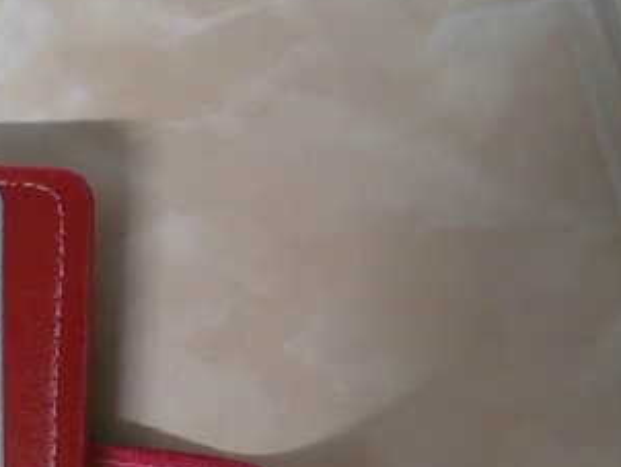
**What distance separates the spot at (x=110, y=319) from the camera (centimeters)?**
12.5 centimeters, roughly.

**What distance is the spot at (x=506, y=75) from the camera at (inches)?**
Depth: 4.2 inches.

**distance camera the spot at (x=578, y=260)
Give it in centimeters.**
Close to 10.5 centimeters.

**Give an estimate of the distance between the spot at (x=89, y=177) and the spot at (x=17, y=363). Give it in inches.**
Close to 1.2 inches.

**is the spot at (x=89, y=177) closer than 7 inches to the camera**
yes

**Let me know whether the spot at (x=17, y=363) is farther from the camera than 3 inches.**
yes

